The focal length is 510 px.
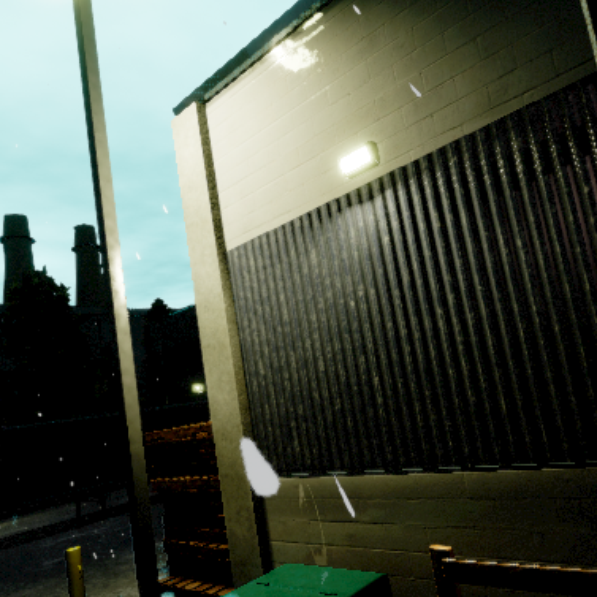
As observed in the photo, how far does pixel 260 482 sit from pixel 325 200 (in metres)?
6.44

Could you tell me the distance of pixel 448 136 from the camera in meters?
5.58

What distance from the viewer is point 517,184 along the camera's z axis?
504 centimetres

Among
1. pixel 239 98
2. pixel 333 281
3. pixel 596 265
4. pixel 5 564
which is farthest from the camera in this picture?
pixel 5 564

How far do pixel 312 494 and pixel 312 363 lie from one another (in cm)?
177

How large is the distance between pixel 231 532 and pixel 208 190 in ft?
17.2

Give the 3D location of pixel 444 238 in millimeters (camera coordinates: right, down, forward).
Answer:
(1612, -650, 5547)

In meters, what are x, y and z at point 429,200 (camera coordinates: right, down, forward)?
(1.48, -1.09, 5.69)

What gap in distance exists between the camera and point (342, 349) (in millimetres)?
6424

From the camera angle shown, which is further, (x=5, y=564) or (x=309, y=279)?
(x=5, y=564)

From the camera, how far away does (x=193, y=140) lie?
8.41 metres

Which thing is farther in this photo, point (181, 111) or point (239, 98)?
point (181, 111)

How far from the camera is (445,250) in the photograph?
18.1 ft

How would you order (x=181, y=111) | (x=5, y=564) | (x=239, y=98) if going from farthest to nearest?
(x=5, y=564), (x=181, y=111), (x=239, y=98)

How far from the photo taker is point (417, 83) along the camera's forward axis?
5.88 meters

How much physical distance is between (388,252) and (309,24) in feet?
11.2

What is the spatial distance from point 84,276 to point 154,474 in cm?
5696

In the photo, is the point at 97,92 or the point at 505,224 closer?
the point at 505,224

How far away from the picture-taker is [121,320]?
20.8 ft

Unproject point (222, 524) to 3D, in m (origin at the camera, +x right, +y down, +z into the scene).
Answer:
(-1.29, 3.90, 8.54)

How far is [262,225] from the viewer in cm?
753

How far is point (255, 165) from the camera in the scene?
768 centimetres

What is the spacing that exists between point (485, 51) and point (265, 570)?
7.06m
